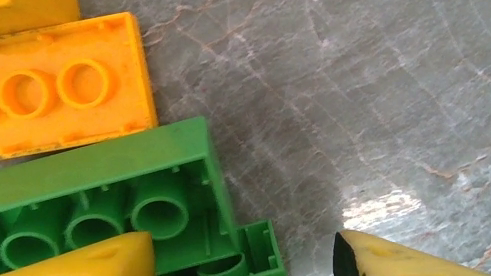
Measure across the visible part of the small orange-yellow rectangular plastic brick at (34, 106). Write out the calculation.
Physical size ≈ 3.1 cm
Edge pixels: (21, 32), (43, 151)
Apparent size = √((43 - 21)² + (151 - 32)²) = 121 px
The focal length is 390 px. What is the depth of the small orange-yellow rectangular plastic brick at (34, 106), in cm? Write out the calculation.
Distance = focal length × physical size / apparent size = 390 × 3.1 / 121 = 10.0 cm
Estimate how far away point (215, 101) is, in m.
0.12
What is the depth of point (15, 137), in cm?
10.3
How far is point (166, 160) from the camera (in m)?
0.09
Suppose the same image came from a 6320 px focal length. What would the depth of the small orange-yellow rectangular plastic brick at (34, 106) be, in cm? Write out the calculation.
Distance = focal length × physical size / apparent size = 6320 × 3.1 / 121 = 161.9 cm
